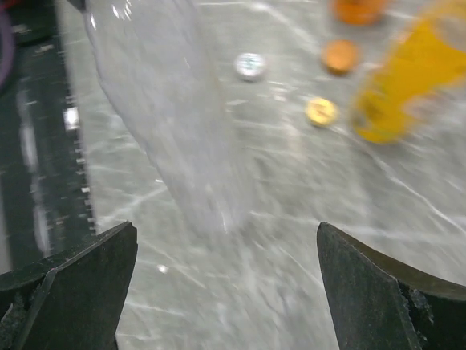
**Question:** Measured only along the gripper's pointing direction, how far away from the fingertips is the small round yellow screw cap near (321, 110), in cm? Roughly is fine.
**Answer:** Estimated 22 cm.

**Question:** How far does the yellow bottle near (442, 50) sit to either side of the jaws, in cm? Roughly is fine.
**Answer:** Best guess: 13 cm right.

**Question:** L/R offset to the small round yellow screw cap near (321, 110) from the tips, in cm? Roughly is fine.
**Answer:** 10 cm right.

